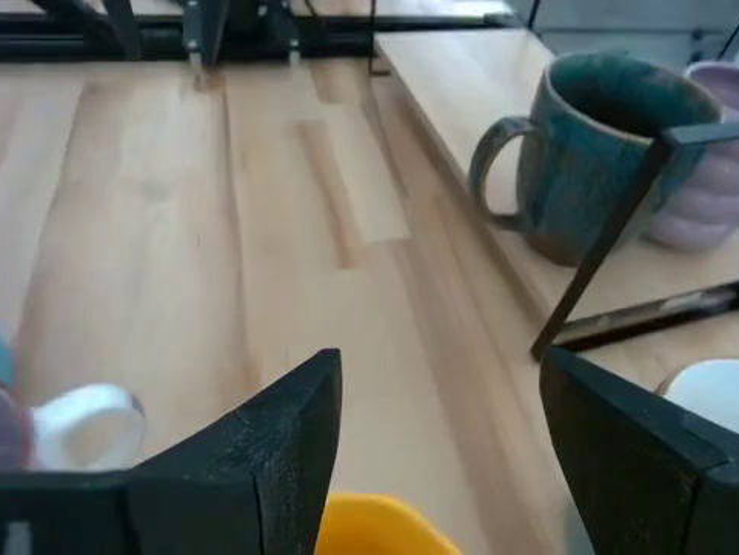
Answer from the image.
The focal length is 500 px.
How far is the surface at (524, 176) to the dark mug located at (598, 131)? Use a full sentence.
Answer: Measured in 3D, the distance from the surface at (524, 176) to the dark mug located at (598, 131) is 6.7 centimetres.
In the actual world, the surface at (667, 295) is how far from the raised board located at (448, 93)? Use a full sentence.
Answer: Going straight from the surface at (667, 295) to the raised board located at (448, 93) covers 27.6 centimetres.
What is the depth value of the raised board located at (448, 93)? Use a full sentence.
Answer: The camera depth at the raised board located at (448, 93) is 48.1 centimetres.
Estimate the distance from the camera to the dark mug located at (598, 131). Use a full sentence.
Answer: From the lens, the dark mug located at (598, 131) is about 24.6 centimetres away.
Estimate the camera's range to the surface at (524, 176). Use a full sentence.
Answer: The distance from the camera to the surface at (524, 176) is 30.9 centimetres.
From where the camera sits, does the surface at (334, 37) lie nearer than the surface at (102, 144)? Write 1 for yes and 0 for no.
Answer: 0
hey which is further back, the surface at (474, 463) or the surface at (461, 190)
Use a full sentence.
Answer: When the surface at (474, 463) and the surface at (461, 190) are compared by camera distance, the farther is the surface at (461, 190).
